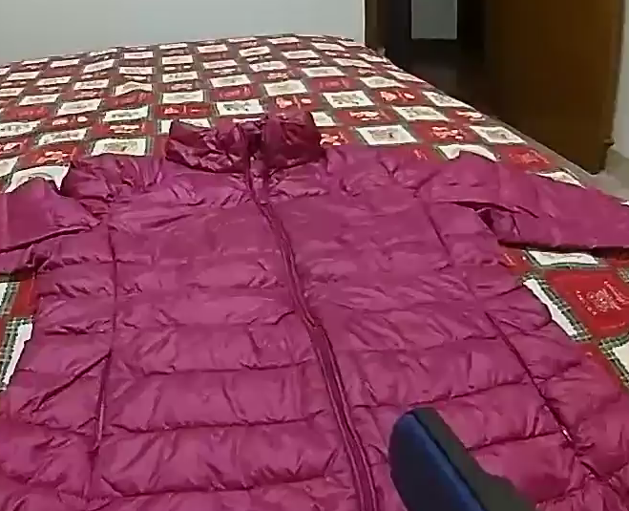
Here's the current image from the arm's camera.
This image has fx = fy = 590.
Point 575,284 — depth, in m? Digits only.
0.472
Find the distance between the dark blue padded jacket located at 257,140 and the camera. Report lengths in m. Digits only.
Not visible.
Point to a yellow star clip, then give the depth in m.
No yellow star clip in this image.
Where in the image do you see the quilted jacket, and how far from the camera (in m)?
283,348, 0.379 metres
